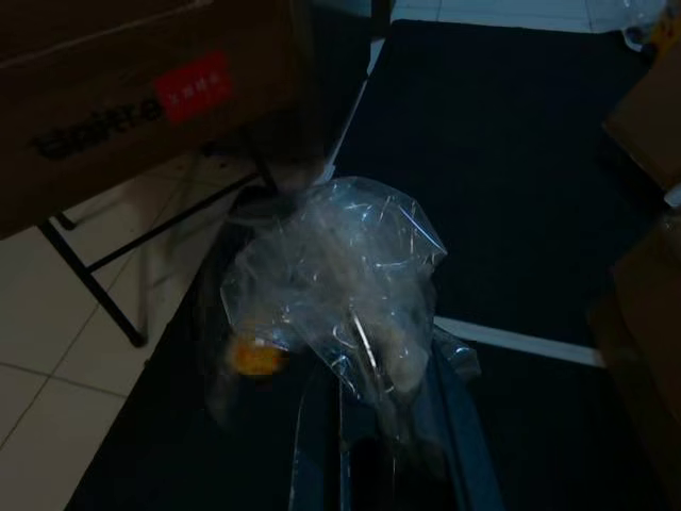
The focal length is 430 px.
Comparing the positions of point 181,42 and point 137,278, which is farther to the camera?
point 137,278

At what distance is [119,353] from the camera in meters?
0.860

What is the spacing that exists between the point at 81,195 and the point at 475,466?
1.919 ft

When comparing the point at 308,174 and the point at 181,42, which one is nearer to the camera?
the point at 181,42

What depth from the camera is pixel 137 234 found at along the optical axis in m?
1.054

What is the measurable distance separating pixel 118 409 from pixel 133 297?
0.242m

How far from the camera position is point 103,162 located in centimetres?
52.1

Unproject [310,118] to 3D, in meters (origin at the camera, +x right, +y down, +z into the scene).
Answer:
(-0.076, -0.308, 1.022)

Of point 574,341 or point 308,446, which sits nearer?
point 308,446

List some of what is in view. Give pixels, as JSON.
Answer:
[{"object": "crumpled clear plastic bag", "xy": [335, 282]}]

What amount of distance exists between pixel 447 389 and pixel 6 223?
58.4 cm

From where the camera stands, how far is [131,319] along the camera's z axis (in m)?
0.904

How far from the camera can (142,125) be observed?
0.524 m

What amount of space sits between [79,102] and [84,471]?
616mm

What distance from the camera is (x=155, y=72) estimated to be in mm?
495

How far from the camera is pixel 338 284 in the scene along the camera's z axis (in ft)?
0.293

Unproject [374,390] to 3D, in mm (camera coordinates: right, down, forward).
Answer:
(6, 25, 76)

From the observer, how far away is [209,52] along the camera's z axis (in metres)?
0.523
